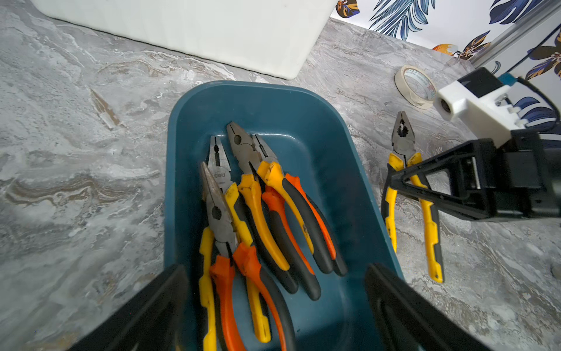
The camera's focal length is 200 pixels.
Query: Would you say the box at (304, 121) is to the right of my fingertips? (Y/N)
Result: Y
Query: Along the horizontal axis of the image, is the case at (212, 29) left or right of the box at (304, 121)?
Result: left
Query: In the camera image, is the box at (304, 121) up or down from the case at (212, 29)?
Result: down
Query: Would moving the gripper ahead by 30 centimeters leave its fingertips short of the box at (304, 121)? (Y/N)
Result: N
